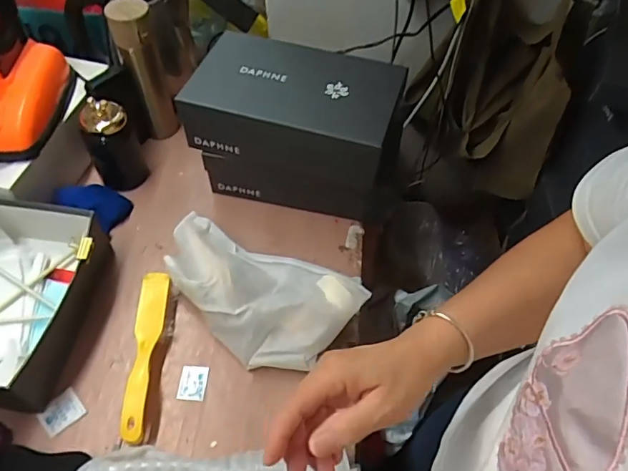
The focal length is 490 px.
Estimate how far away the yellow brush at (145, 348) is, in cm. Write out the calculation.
Edge pixels: (158, 272), (131, 445)
Physical size parallel to the image plane ≈ 23.4 cm
Size in the image = √((158 − 131)² + (445 − 272)²) = 175 px
Depth = focal length × physical size ÷ size in the image = 490 × 23.4 ÷ 175 = 65.5 cm
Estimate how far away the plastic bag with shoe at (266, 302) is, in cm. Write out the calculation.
Edge pixels: (164, 257), (343, 329)
Physical size parallel to the image plane ≈ 26.7 cm
Size in the image = √((343 − 164)² + (329 − 257)²) = 193 px
Depth = focal length × physical size ÷ size in the image = 490 × 26.7 ÷ 193 = 67.8 cm
